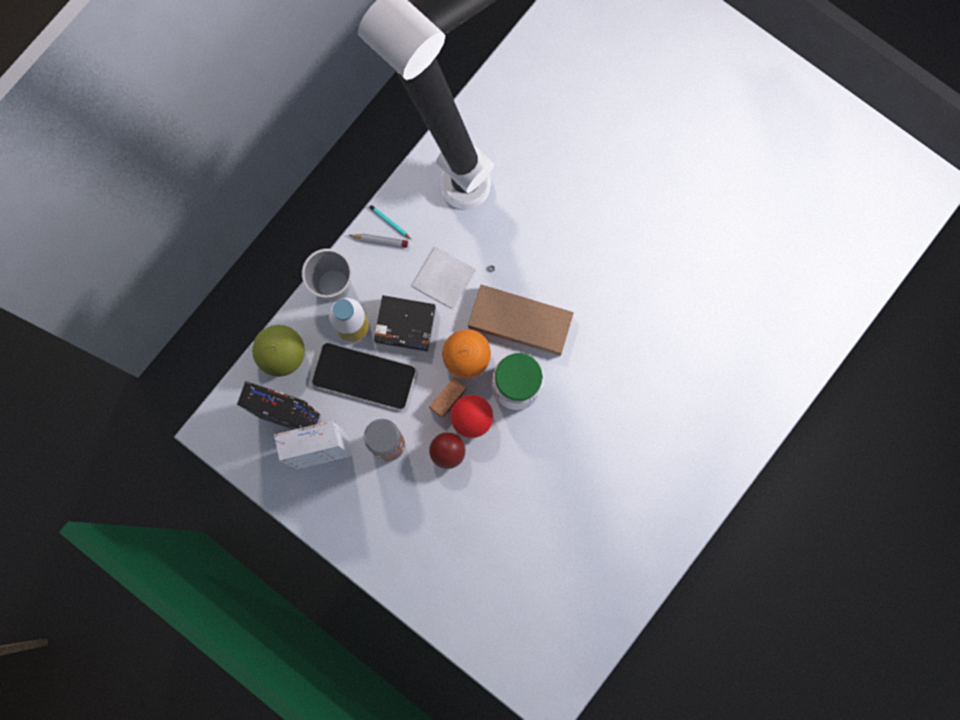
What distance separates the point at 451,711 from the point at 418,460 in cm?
87.3

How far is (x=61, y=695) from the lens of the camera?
249.3cm

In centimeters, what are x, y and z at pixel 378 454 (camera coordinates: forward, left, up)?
(171.3, 14.7, -13.7)

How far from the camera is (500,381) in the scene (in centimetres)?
175.9

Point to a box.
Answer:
(313, 445)

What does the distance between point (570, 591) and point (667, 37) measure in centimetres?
91.7

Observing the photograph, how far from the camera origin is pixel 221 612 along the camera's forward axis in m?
1.911

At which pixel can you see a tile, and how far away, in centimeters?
(443, 277), 188.7 centimeters

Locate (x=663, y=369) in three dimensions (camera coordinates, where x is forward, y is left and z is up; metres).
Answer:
(1.866, -0.290, -0.015)

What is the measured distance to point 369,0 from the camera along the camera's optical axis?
230.6 cm

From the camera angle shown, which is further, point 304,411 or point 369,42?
point 304,411

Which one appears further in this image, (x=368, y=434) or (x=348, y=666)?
(x=348, y=666)

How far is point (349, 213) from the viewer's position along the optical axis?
266.3 cm

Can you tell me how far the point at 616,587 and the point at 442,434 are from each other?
0.356 meters

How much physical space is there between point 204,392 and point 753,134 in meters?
1.322

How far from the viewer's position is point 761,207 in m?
1.909

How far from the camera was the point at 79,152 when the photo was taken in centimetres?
174.5

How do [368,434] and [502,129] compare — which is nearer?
[368,434]

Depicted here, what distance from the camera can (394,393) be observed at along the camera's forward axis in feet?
6.072
